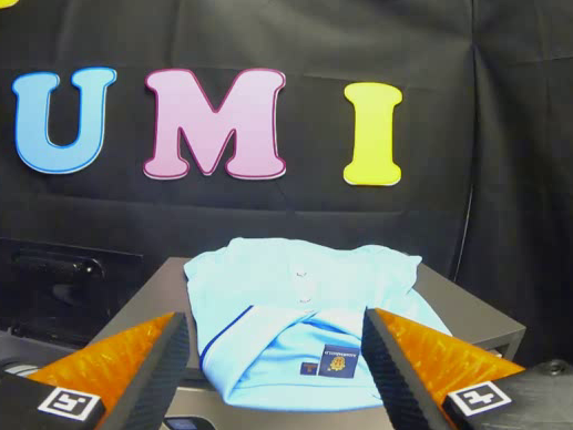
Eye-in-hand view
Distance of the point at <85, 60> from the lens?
Estimated at 31.5 in.
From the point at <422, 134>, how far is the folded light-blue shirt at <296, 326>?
33.6 in
